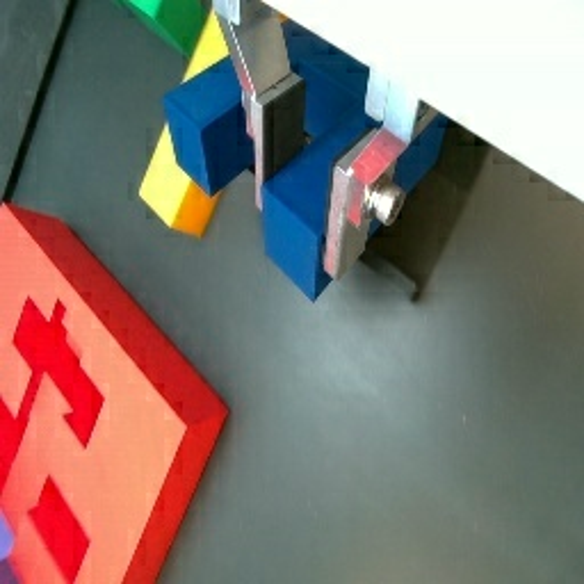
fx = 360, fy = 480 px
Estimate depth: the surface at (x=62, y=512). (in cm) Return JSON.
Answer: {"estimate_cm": 28.6}
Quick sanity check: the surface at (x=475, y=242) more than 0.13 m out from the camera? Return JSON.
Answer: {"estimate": true}
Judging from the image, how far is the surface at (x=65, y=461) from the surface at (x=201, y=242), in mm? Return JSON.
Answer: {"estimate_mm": 156}
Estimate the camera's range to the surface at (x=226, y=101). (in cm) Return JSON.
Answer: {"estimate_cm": 18.9}
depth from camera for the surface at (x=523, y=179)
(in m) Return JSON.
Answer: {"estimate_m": 0.202}
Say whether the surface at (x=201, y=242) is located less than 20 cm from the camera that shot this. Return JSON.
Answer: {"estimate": false}
